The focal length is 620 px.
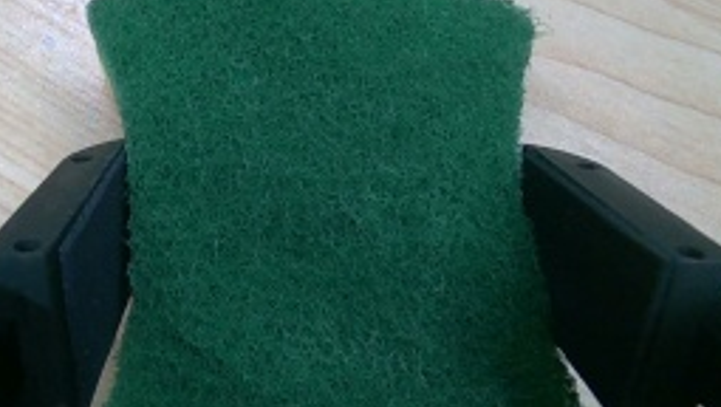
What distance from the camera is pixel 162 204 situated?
0.277ft

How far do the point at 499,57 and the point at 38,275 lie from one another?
0.241 ft

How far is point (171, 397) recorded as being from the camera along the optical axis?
7.7cm

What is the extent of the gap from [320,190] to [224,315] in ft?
0.070

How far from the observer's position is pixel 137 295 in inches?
3.26

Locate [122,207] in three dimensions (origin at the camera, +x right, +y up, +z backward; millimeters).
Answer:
(-34, -1, -84)

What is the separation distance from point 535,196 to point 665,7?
9.0cm

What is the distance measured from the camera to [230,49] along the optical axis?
9.1 centimetres

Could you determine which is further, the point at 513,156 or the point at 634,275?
the point at 513,156

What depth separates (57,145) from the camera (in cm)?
11.3

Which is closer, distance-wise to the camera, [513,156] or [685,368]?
[685,368]

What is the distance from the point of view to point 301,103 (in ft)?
0.292

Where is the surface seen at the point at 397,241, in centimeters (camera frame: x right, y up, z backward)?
(0.5, -0.5, -8.5)

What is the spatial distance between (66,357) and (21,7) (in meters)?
0.086

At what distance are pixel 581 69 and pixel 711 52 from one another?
0.110 feet

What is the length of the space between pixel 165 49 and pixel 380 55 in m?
0.033

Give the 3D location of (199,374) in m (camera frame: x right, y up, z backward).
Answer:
(-0.021, -0.022, -0.078)

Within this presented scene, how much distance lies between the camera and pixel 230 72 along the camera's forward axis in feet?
0.295

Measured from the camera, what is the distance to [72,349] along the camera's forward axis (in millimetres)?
66

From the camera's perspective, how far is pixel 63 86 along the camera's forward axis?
0.116 m
